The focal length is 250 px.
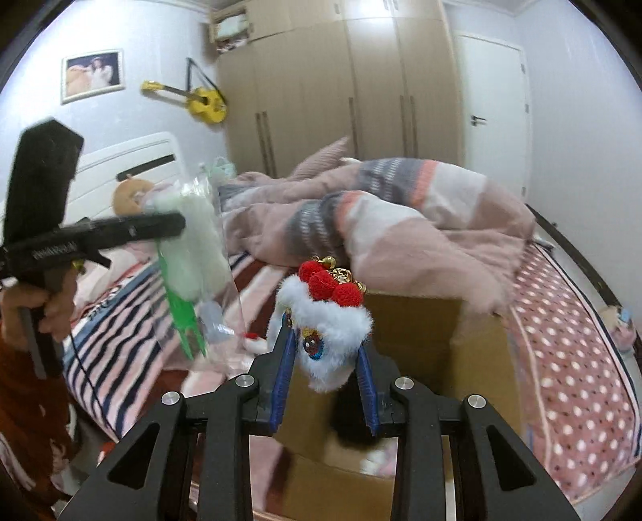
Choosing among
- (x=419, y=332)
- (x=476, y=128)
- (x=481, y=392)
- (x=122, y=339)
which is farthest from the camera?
(x=476, y=128)

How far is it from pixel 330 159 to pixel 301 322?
33.61 inches

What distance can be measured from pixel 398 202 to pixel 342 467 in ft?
1.94

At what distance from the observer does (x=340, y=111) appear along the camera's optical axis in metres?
1.72

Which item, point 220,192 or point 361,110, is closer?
point 220,192

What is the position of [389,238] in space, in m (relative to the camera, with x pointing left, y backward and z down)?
(-0.116, -0.398, -0.058)

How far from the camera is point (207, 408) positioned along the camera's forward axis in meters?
0.07

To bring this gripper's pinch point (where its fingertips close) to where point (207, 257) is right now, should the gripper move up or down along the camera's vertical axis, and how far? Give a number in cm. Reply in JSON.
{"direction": "up", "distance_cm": 4.9}

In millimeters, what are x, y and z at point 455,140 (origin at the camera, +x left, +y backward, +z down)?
(-1118, -1596, -1096)

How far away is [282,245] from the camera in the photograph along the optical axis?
2.041 feet

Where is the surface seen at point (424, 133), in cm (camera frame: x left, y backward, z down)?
(-85.2, -164.5, -114.1)

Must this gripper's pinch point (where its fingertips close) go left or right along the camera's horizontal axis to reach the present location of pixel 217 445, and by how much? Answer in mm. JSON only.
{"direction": "left", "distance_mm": 29}

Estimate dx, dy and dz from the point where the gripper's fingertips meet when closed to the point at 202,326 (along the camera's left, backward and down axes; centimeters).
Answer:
(9.1, -4.3, 0.4)

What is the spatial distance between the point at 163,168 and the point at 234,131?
979 millimetres

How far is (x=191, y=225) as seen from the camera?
6.23 inches

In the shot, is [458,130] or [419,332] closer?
[419,332]

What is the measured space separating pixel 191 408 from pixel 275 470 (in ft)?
0.89

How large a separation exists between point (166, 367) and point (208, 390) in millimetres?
126

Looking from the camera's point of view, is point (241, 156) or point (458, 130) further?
point (241, 156)

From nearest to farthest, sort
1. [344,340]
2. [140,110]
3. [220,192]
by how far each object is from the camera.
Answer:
[344,340], [220,192], [140,110]

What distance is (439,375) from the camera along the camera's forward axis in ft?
0.88

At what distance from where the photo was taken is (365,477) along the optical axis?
146 millimetres

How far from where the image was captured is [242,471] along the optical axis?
47 millimetres

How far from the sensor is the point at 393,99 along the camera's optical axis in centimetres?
155.1

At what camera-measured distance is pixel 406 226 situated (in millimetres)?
396

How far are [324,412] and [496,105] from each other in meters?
2.97

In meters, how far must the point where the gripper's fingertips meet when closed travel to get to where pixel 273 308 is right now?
0.40
